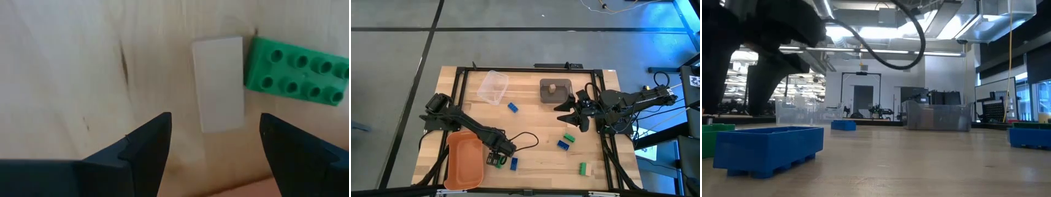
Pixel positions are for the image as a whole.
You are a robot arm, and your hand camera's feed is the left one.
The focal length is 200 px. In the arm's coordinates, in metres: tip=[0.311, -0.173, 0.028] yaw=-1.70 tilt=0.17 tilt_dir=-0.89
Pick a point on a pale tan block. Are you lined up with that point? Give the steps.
Pale tan block: pixel (218, 84)
Where the gripper would land: (202, 95)
Gap right in the picture ≈ 0.013 m
Gap up in the picture ≈ 0.009 m
Picture right, in the arm's axes = (cos(yaw), sin(yaw)) = (cos(-1.70), sin(-1.70)) = (-0.129, -0.992)
Picture up, in the arm's axes = (-sin(yaw), cos(yaw)) = (0.992, -0.129)
Move = gap right · picture right + gap up · picture up = 0.013 · (-0.129, -0.992) + 0.009 · (0.992, -0.129) = (0.007, -0.014) m
Goal = tip + move = (0.311, -0.173) + (0.007, -0.014) = (0.318, -0.187) m
Length of the move = √(0.007² + (-0.014)²) = 0.016 m
Lined up (within 0.02 m)? 0.016 < 0.02, so yes
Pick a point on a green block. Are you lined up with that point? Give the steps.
Green block: pixel (301, 71)
Where the gripper would land: (202, 95)
Gap right in the picture ≈ 0.074 m
Gap up in the picture ≈ 0.021 m
Picture right, in the arm's axes = (cos(yaw), sin(yaw)) = (cos(-1.70), sin(-1.70)) = (-0.129, -0.992)
Picture up, in the arm's axes = (-sin(yaw), cos(yaw)) = (0.992, -0.129)
Move = gap right · picture right + gap up · picture up = 0.074 · (-0.129, -0.992) + 0.021 · (0.992, -0.129) = (0.011, -0.076) m
Goal = tip + move = (0.311, -0.173) + (0.011, -0.076) = (0.322, -0.249) m
Length of the move = √(0.011² + (-0.076)²) = 0.077 m
Lined up (within 0.02 m)? 0.077 ≥ 0.02, so no
